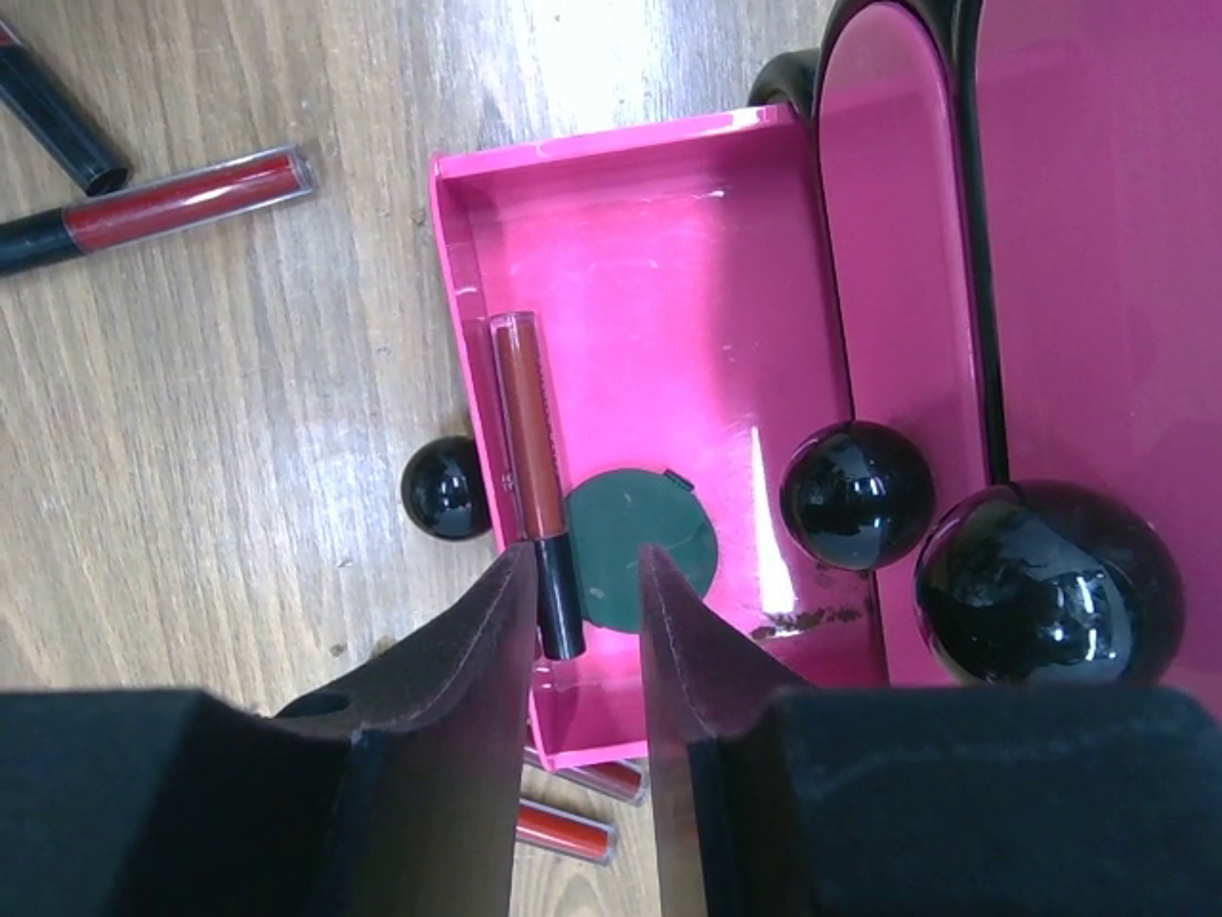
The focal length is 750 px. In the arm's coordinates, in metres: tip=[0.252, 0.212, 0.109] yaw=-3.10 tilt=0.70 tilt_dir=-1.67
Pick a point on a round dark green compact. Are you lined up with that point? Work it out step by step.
Round dark green compact: at (625, 511)
Spot straight below the gripper: (565, 484)
Error right in the picture ~ 0.018 m
Error up in the picture ~ -0.009 m
Picture right, in the arm's axes = (cos(yaw), sin(yaw)) = (cos(-3.10), sin(-3.10)) = (-0.999, -0.042)
Picture up, in the arm's axes = (-sin(yaw), cos(yaw)) = (0.042, -0.999)
Move = error right * picture right + error up * picture up = 0.018 * (-0.999, -0.042) + (-0.009) * (0.042, -0.999) = (-0.018, 0.008) m
Target = tip + move = (0.252, 0.212) + (-0.018, 0.008) = (0.234, 0.220) m
Length of the move = sqrt((-0.018)**2 + 0.008**2) = 0.01970 m
Lined up (within 0.02 m)? 0.01970 < 0.02, so yes
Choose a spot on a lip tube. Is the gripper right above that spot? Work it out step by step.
Lip tube: at (273, 176)
Spot straight below the gripper: (565, 484)
Error right in the picture ~ -0.079 m
Error up in the picture ~ 0.088 m
Picture right, in the arm's axes = (cos(yaw), sin(yaw)) = (cos(-3.10), sin(-3.10)) = (-0.999, -0.042)
Picture up, in the arm's axes = (-sin(yaw), cos(yaw)) = (0.042, -0.999)
Move = error right * picture right + error up * picture up = -0.079 * (-0.999, -0.042) + 0.088 * (0.042, -0.999) = (0.083, -0.085) m
Target = tip + move = (0.252, 0.212) + (0.083, -0.085) = (0.335, 0.127) m
Length of the move = sqrt(0.083**2 + (-0.085)**2) = 0.119 m
Lined up (within 0.02 m)? 0.119 >= 0.02, so no
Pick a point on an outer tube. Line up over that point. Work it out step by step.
Outer tube: at (548, 830)
Spot straight below the gripper: (565, 484)
Error right in the picture ~ -0.008 m
Error up in the picture ~ -0.123 m
Picture right, in the arm's axes = (cos(yaw), sin(yaw)) = (cos(-3.10), sin(-3.10)) = (-0.999, -0.042)
Picture up, in the arm's axes = (-sin(yaw), cos(yaw)) = (0.042, -0.999)
Move = error right * picture right + error up * picture up = -0.008 * (-0.999, -0.042) + (-0.123) * (0.042, -0.999) = (0.003, 0.123) m
Target = tip + move = (0.252, 0.212) + (0.003, 0.123) = (0.255, 0.335) m
Length of the move = sqrt(0.003**2 + 0.123**2) = 0.123 m
Lined up already (within 0.02 m)? 0.123 >= 0.02, so no
